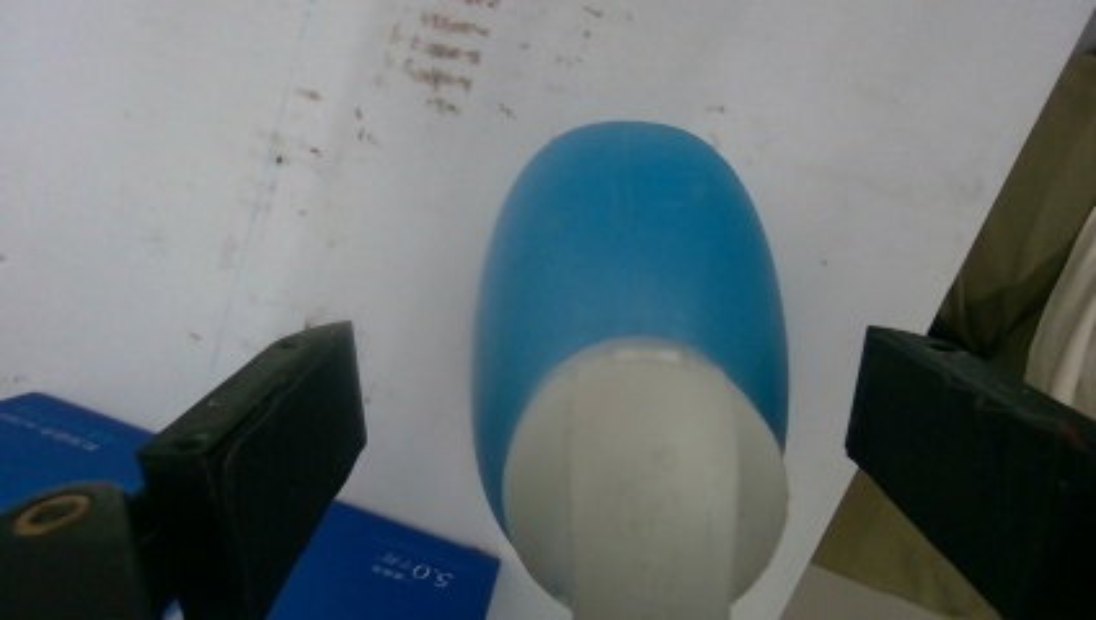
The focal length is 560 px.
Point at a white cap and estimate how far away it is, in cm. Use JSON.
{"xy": [644, 481], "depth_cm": 5.6}
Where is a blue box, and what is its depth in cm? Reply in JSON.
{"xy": [378, 572], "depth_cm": 23.6}
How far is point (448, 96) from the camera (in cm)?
24.0
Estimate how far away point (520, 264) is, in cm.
9.0
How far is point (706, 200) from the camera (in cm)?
9.0
